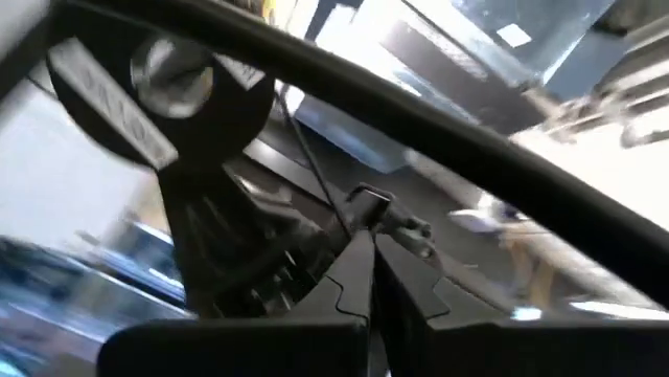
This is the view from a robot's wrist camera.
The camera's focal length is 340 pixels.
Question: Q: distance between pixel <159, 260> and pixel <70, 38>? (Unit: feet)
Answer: 10.4 feet

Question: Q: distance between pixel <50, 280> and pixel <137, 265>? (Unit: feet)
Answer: 1.8 feet

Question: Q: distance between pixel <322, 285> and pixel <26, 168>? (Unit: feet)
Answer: 9.1 feet

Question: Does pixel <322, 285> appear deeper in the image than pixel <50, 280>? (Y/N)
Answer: N

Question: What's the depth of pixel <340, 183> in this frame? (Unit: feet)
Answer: 11.9 feet

